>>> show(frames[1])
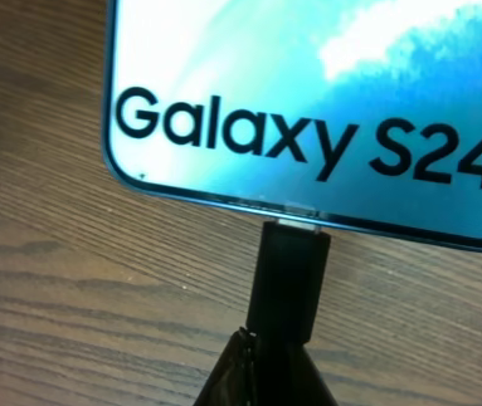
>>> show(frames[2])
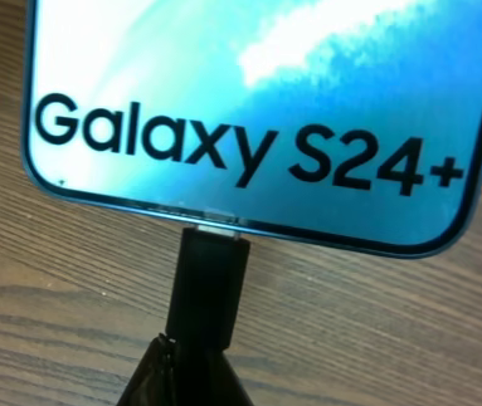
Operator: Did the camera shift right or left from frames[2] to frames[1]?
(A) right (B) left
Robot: B
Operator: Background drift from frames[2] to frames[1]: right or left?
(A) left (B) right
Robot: B
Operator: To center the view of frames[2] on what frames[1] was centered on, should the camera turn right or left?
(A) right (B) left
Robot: B
